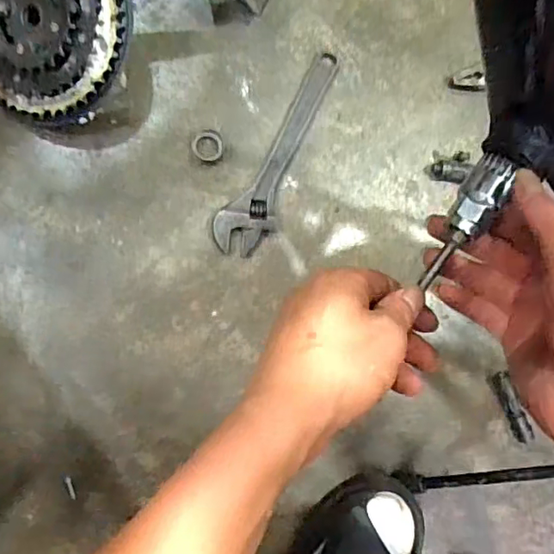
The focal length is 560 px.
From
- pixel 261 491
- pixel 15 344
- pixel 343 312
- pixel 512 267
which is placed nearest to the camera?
pixel 261 491

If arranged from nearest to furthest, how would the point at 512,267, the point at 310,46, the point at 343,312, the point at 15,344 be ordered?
the point at 343,312 < the point at 512,267 < the point at 15,344 < the point at 310,46

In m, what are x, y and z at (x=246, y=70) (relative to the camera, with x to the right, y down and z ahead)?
(-0.032, -0.219, 0.598)

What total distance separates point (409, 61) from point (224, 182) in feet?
0.819

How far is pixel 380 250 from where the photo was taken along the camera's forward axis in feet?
2.019

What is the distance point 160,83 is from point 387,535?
20.03 inches

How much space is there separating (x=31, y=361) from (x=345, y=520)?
0.347 meters

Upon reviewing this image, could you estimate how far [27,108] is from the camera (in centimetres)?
52.9

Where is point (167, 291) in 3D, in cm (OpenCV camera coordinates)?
(-11.2, 1.5, 57.6)

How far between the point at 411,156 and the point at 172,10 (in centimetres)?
29.9

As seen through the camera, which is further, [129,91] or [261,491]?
[129,91]

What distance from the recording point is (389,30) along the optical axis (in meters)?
0.626

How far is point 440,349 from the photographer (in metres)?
0.638

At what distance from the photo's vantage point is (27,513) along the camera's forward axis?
0.544 metres

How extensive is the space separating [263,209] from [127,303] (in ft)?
0.553

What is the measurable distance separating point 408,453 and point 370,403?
39.1 cm

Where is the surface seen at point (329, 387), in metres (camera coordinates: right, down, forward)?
(0.025, 0.052, 0.264)

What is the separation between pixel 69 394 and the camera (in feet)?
1.826

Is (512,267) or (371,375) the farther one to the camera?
(512,267)

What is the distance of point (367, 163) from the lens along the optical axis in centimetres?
61.7

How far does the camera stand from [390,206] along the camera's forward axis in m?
0.622

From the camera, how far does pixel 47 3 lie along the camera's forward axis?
0.494m

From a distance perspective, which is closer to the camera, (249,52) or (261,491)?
(261,491)
